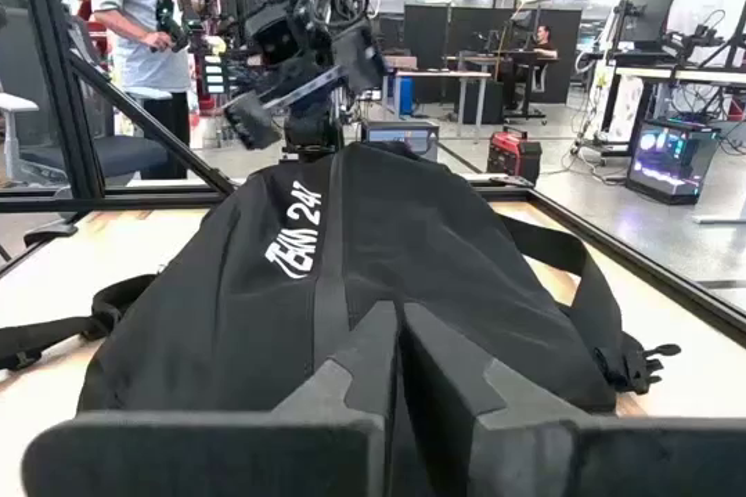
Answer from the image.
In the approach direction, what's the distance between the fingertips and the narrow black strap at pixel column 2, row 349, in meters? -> 0.199
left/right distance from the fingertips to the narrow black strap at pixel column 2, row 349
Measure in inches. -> left: 11.4
